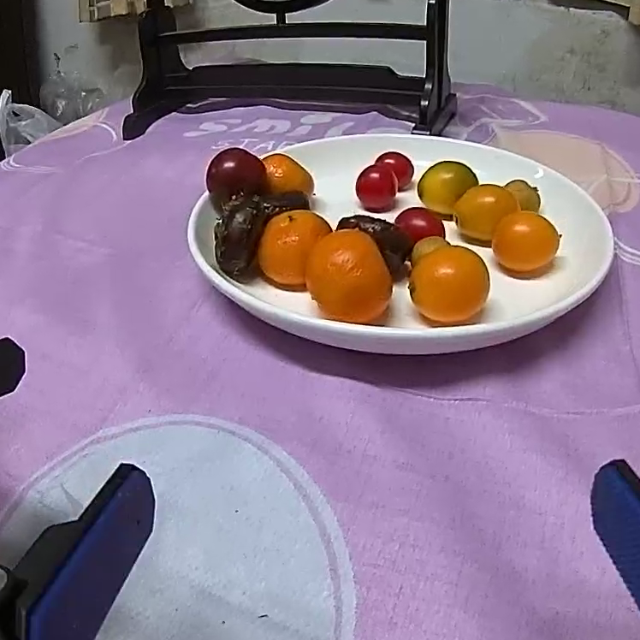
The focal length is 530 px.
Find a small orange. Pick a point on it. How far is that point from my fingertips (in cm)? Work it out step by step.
Where the fingertips would meet: pixel (381, 462), depth ≈ 12.9 cm
Small orange: pixel (347, 270), depth ≈ 23.6 cm
Forward = object depth - fingertip depth = 23.6 - 12.9 = 10.7 cm
Right of the fingertips ≈ -1.4 cm
Down from the fingertips ≈ -5.7 cm
Distance = √(forward² + right² + down²) = √(10.7² + (-1.4)² + (-5.7)²) = 12.2 cm
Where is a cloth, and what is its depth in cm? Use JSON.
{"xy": [371, 621], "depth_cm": 15.3}
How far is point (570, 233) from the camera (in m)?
0.317
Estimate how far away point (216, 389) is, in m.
0.236
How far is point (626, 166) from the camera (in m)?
0.416
